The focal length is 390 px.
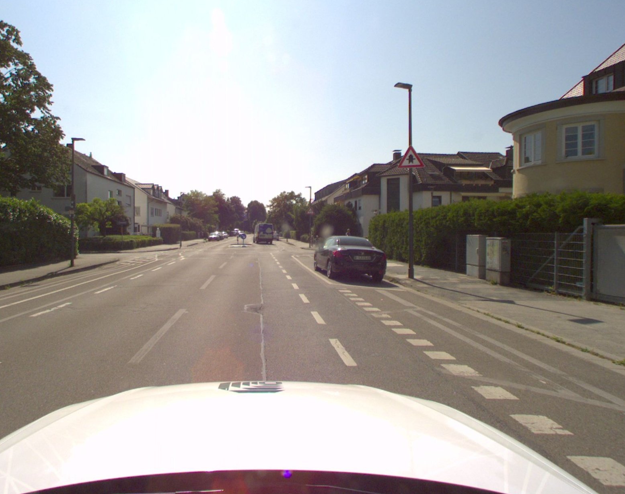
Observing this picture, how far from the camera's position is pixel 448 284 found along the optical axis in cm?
1257

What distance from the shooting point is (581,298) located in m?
10.4

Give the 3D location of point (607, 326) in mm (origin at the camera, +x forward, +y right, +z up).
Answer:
(7342, 4652, -1253)

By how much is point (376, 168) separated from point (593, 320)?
135ft

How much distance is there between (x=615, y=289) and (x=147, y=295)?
10.4 m

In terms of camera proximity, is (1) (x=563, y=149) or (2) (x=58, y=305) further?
(1) (x=563, y=149)

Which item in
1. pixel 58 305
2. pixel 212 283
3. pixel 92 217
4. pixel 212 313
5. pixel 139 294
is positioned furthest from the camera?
pixel 92 217

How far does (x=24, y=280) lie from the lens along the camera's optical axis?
38.0 ft

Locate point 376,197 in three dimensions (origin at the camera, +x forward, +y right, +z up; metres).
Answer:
(46.11, 6.73, 5.64)

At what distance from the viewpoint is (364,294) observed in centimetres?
980

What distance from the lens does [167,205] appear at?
71.0m

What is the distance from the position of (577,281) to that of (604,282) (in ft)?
3.30

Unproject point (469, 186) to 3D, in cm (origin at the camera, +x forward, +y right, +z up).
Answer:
(4357, 1561, 620)

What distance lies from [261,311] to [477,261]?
9.10m

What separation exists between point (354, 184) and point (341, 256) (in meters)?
43.7

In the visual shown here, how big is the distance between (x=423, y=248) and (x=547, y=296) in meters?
7.09

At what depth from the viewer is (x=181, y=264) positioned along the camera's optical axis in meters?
17.4

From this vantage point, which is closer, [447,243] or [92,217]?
[447,243]

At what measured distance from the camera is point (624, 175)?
62.8 feet

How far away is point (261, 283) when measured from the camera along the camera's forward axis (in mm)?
11492

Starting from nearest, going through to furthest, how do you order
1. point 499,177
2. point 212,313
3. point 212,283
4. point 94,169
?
1. point 212,313
2. point 212,283
3. point 94,169
4. point 499,177

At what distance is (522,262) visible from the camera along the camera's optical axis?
13.1m

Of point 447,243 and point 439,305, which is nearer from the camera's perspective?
point 439,305
